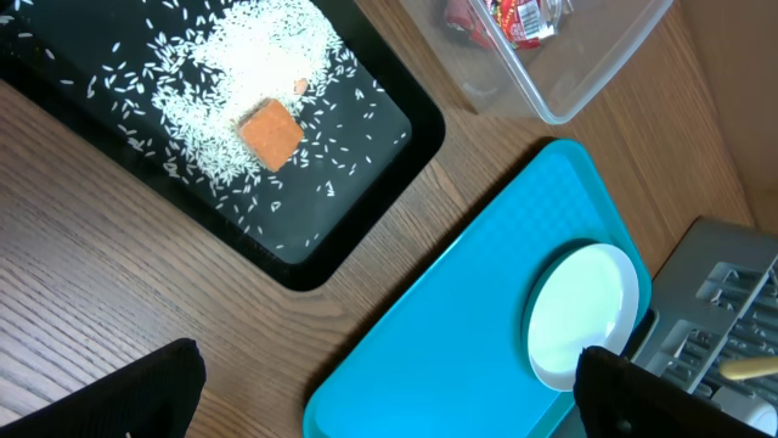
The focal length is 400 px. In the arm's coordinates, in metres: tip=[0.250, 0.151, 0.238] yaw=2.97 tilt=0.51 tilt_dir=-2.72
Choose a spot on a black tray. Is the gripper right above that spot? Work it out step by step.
Black tray: pixel (300, 265)
Going straight down, the gripper lands at: (260, 211)
Offset right in the picture ≈ 0.031 m
Offset up in the picture ≈ -0.048 m
Picture right, in the arm's axes = (cos(yaw), sin(yaw)) = (cos(2.97), sin(2.97)) = (-0.985, 0.171)
Picture up, in the arm's axes = (-sin(yaw), cos(yaw)) = (-0.171, -0.985)
Move = offset right · picture right + offset up · picture up = 0.031 · (-0.985, 0.171) + (-0.048) · (-0.171, -0.985) = (-0.022, 0.053) m
New position = tip + move = (0.250, 0.151) + (-0.022, 0.053) = (0.228, 0.204) m
Length of the move = √((-0.022)² + 0.053²) = 0.057 m
Lined up (within 0.02 m)? 0.057 ≥ 0.02, so no
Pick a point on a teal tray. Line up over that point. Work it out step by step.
Teal tray: pixel (433, 378)
Going straight down, the gripper lands at: (260, 211)
Offset right in the picture ≈ 0.167 m
Offset up in the picture ≈ -0.189 m
Picture right, in the arm's axes = (cos(yaw), sin(yaw)) = (cos(2.97), sin(2.97)) = (-0.985, 0.171)
Picture up, in the arm's axes = (-sin(yaw), cos(yaw)) = (-0.171, -0.985)
Move = offset right · picture right + offset up · picture up = 0.167 · (-0.985, 0.171) + (-0.189) · (-0.171, -0.985) = (-0.132, 0.215) m
New position = tip + move = (0.250, 0.151) + (-0.132, 0.215) = (0.118, 0.366) m
Length of the move = √((-0.132)² + 0.215²) = 0.252 m
Lined up before the move (within 0.02 m)? 0.252 ≥ 0.02, so no
